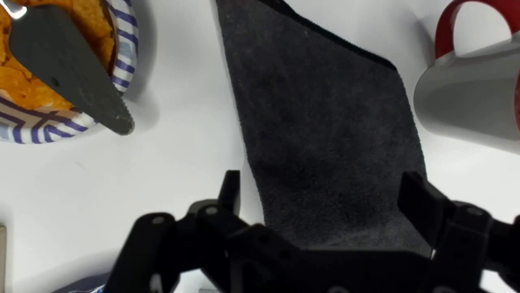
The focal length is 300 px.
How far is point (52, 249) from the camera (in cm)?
25.7
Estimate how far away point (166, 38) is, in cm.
24.4
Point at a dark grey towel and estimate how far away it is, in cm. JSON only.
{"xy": [333, 145], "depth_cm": 25.9}
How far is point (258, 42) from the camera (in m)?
0.24
